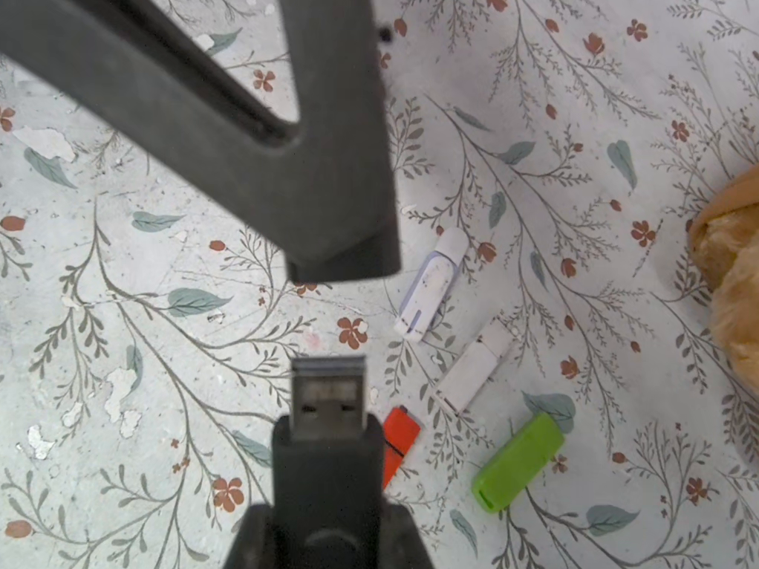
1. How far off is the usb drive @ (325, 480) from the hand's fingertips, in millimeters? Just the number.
15
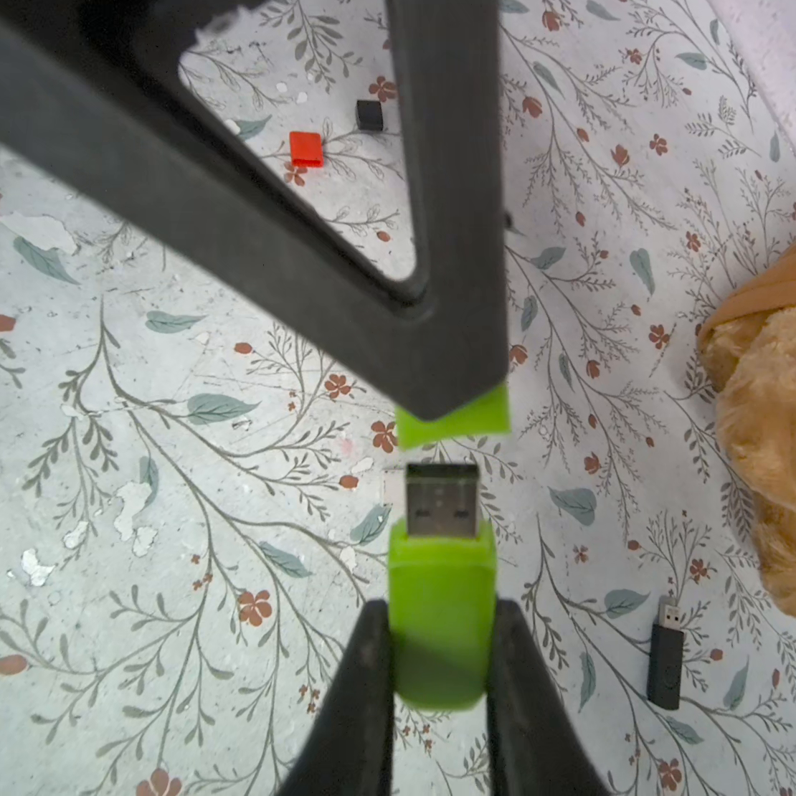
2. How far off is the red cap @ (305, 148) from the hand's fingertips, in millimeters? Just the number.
246
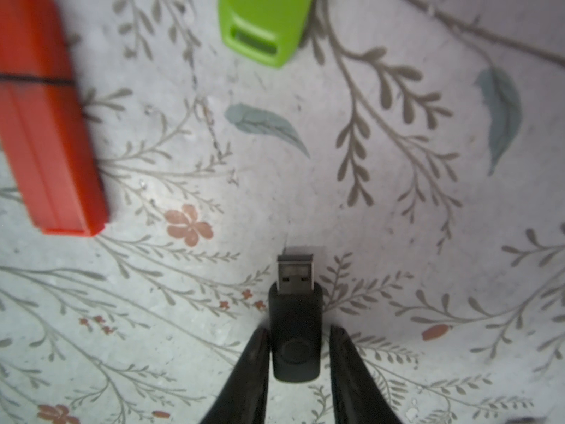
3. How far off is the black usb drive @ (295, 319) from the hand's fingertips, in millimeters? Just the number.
17
